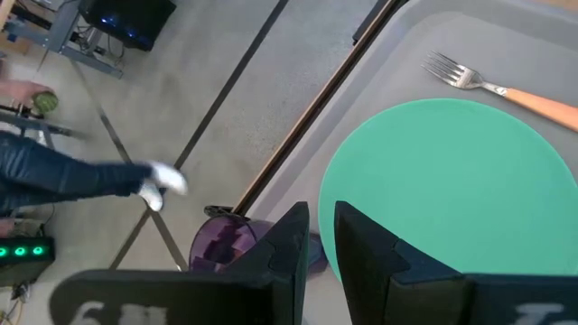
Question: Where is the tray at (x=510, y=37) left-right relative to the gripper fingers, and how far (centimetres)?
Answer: right by 22.7 cm

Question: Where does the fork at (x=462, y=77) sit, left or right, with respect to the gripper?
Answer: right

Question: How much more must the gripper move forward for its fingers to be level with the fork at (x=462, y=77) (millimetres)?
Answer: 250 mm

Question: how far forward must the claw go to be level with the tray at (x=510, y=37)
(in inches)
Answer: 9.7 in

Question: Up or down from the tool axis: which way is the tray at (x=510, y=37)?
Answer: up

